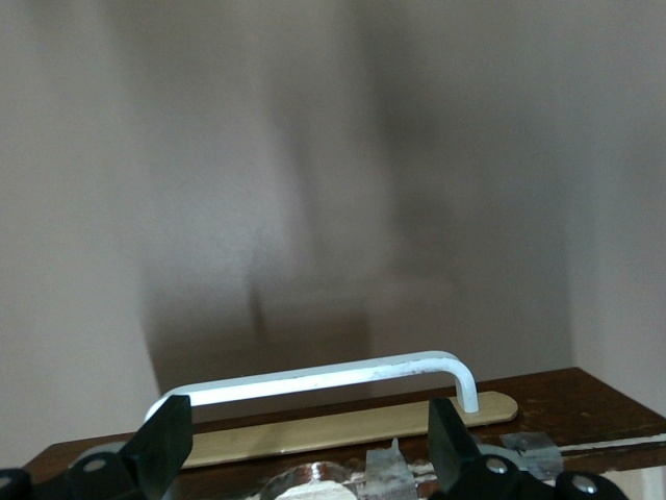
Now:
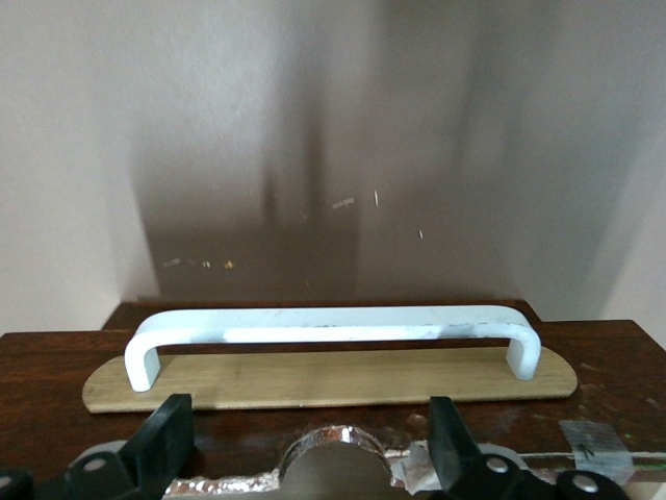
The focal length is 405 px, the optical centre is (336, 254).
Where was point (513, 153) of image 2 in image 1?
hidden
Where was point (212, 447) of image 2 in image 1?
moved
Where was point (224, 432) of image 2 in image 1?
moved
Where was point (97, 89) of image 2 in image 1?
[139, 381]
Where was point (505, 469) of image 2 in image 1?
on the gripper
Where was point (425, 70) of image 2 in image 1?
[375, 323]
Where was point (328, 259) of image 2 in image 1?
hidden
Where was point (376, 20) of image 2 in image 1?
[331, 299]
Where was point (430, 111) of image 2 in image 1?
[388, 350]
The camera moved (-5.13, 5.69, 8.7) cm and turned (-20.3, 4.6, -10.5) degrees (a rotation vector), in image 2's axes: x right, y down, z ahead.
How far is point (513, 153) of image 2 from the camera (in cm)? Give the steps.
Match in image 1: hidden, so can't triangulate
Estimated depth ≈ 28.6 cm
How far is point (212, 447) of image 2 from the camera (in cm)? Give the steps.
Match in image 1: it moved, so can't triangulate
Estimated depth ≈ 15.8 cm
